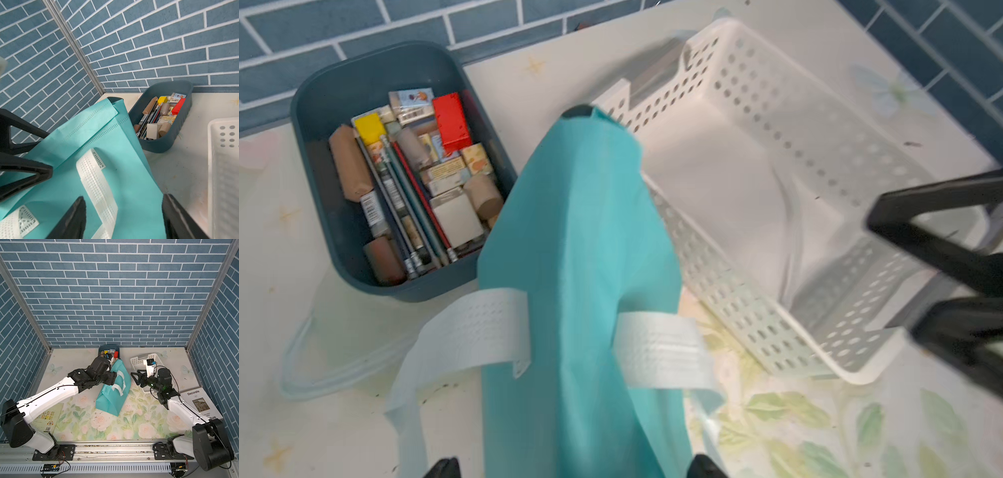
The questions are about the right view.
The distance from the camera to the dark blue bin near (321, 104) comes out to 12.4 inches.
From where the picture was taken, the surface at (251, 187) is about 12.4 inches away.
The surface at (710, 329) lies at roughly 13.3 inches from the camera.
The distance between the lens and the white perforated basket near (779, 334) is 11.1 inches.
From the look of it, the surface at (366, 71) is 13.1 inches from the camera.
